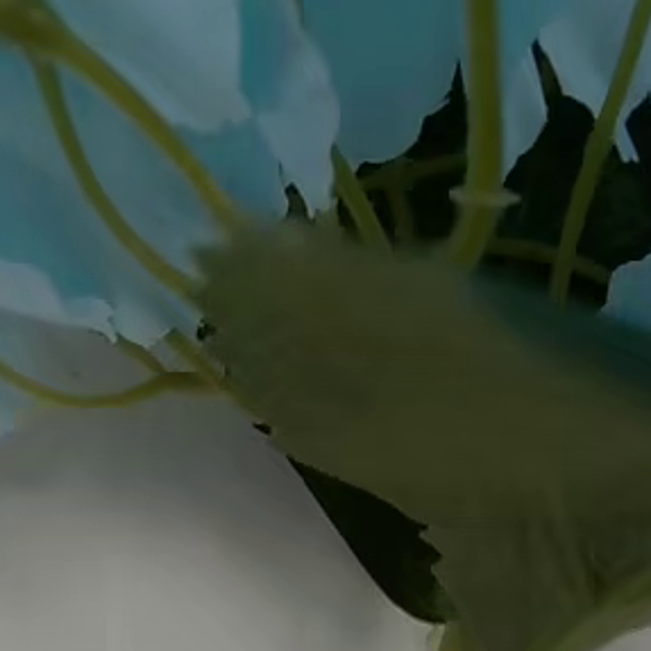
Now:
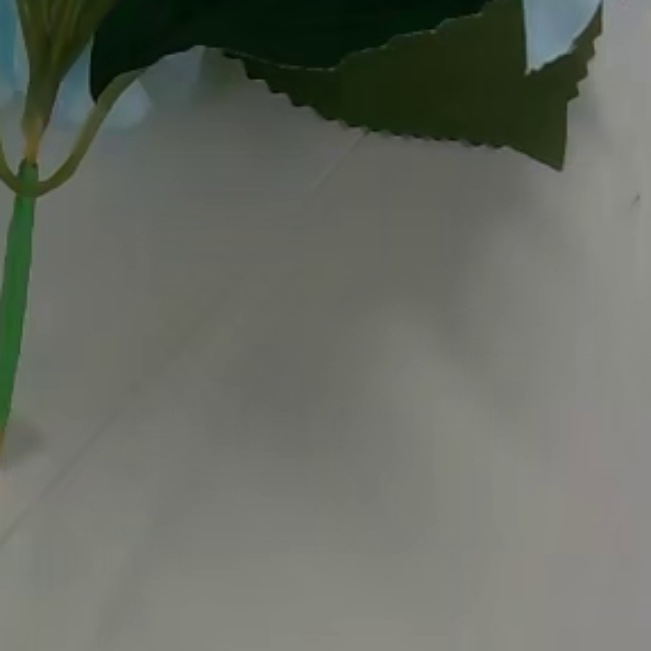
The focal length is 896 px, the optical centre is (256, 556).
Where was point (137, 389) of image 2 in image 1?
out of view
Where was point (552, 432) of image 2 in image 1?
out of view
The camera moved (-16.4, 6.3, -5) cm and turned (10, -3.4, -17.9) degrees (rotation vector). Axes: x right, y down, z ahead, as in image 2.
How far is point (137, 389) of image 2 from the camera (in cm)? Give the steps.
Same point in image 1: out of view, so can't triangulate
Depth ≈ 20.0 cm
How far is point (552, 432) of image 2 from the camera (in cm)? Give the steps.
Same point in image 1: out of view, so can't triangulate
Depth ≈ 18.4 cm
